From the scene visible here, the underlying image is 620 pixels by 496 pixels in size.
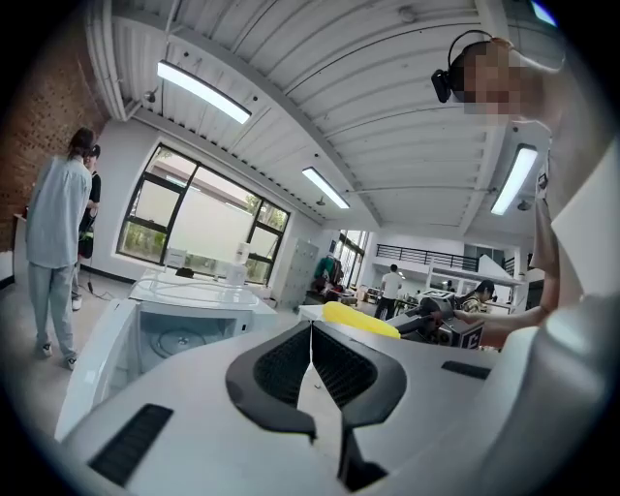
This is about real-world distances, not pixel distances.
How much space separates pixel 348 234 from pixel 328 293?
2.21 meters

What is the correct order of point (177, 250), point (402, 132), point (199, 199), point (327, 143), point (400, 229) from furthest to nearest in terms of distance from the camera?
point (400, 229) → point (199, 199) → point (177, 250) → point (327, 143) → point (402, 132)

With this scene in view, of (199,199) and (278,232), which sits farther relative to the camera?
(278,232)

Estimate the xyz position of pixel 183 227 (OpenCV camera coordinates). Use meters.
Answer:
(-2.542, -0.477, 2.415)

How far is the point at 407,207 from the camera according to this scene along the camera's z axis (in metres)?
2.68

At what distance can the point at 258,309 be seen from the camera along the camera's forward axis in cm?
48.4

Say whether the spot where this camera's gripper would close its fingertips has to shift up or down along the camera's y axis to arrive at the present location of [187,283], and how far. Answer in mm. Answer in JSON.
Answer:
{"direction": "down", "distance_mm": 69}

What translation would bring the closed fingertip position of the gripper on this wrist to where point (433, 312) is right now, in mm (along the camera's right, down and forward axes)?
(234, 67, 114)

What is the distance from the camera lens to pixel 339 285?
500.8 cm

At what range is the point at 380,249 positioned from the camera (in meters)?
6.05

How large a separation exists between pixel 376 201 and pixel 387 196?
358mm

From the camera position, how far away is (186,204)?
93.83 inches

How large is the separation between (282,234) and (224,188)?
200.3 cm

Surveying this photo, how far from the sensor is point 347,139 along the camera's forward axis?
1627 mm

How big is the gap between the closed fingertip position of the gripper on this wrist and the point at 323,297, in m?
4.81

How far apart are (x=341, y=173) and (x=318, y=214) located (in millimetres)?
2530

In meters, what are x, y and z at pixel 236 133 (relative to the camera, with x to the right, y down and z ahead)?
(-1.186, -1.925, 1.874)

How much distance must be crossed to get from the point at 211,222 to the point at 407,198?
4.02 metres

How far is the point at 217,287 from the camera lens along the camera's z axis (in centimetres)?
54.2

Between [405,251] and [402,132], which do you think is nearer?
[402,132]

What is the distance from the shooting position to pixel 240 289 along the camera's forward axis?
0.62 metres

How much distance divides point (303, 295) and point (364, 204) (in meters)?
3.00

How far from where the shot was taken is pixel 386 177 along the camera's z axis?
6.925 ft

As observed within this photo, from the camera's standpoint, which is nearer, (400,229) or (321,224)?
(400,229)

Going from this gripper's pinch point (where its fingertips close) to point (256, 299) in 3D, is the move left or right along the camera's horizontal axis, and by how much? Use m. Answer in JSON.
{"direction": "left", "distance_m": 0.229}

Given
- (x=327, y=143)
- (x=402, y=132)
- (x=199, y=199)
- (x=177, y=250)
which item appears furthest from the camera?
(x=199, y=199)

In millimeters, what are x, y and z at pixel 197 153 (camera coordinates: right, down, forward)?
(-2172, -1885, 2117)
